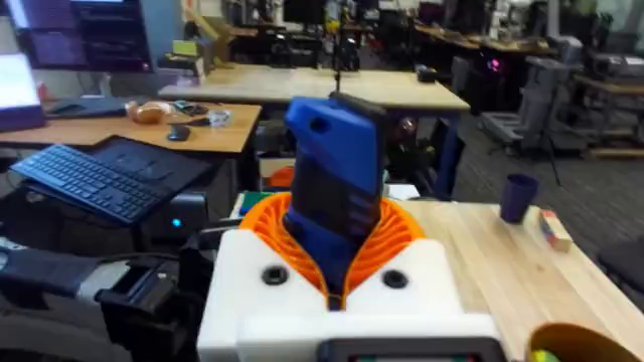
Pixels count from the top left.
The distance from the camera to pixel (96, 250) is 2.01 m.
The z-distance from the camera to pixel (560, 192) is 2.99 m.
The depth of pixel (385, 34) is 5.06 m.
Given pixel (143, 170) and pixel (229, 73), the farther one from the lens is pixel (229, 73).
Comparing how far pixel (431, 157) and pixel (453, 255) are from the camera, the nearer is pixel (453, 255).
